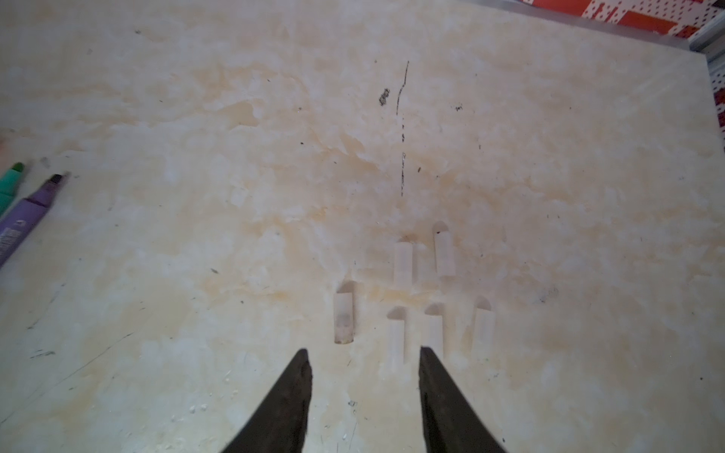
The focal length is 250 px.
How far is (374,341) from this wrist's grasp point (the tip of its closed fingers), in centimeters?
12.2

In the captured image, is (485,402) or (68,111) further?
(68,111)

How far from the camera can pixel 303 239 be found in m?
0.226

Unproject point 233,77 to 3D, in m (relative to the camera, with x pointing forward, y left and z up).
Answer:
(0.261, 0.136, 0.139)

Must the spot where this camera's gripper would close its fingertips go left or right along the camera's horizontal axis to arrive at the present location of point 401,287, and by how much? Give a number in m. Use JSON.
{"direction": "right", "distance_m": 0.031}

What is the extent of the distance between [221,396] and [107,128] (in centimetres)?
24.9

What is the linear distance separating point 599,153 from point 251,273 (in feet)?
1.208

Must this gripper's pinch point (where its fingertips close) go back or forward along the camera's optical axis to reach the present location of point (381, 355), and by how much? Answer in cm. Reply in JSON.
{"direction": "forward", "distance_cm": 11.3}

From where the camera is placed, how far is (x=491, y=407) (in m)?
0.205

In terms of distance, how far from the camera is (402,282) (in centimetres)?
22.1

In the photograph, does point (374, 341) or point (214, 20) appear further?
point (214, 20)

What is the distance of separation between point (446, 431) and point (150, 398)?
0.764 ft

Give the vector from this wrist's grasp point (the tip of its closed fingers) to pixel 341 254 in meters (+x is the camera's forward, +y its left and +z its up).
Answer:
(0.130, 0.021, 0.024)

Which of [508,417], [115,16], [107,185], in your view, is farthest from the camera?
[115,16]

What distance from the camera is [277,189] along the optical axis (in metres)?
0.236

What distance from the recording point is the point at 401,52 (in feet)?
0.932

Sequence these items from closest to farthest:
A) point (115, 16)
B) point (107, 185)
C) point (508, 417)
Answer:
point (508, 417)
point (107, 185)
point (115, 16)

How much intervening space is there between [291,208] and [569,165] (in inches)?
11.24

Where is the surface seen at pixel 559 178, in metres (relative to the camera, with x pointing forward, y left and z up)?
(0.260, -0.199, 0.042)

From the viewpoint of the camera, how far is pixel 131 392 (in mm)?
190

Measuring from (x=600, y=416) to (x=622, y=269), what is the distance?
12.4 cm

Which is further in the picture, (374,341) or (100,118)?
(100,118)

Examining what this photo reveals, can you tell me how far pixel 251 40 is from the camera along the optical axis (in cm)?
27.3

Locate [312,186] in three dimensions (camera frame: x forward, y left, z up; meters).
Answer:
(0.239, 0.049, 0.032)

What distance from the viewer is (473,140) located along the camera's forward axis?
263mm

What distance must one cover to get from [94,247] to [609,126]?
1.694 feet

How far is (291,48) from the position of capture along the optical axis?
275 mm
